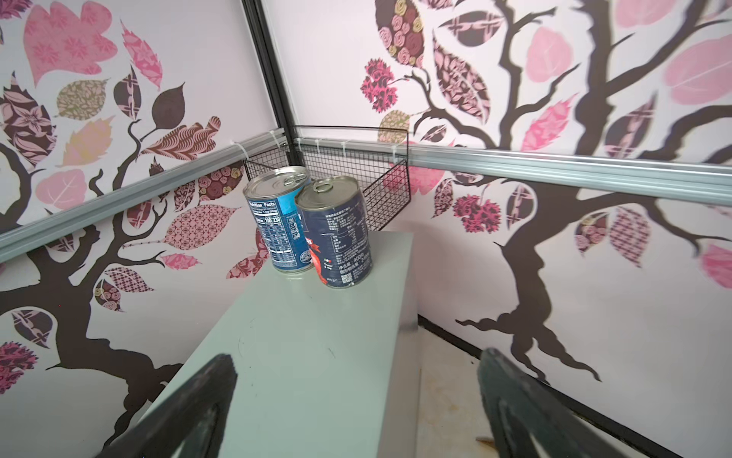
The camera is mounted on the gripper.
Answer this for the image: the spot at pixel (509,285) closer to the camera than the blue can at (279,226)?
nope
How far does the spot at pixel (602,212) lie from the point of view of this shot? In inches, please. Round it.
14
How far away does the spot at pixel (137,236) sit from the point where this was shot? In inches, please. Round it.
20
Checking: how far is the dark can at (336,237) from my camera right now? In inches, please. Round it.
11
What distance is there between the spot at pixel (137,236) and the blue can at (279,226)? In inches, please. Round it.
16
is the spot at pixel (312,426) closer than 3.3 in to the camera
nope
